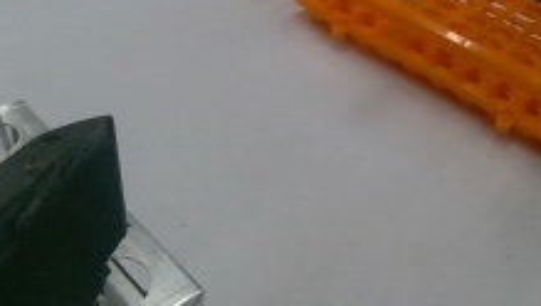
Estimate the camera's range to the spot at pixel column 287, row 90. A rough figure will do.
349 mm

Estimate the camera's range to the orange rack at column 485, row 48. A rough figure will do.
329 mm

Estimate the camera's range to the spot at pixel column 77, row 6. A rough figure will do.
387 mm

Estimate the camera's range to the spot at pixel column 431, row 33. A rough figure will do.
343 mm

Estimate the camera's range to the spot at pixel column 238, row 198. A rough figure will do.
274 mm

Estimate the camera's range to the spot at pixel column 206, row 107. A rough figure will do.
324 mm

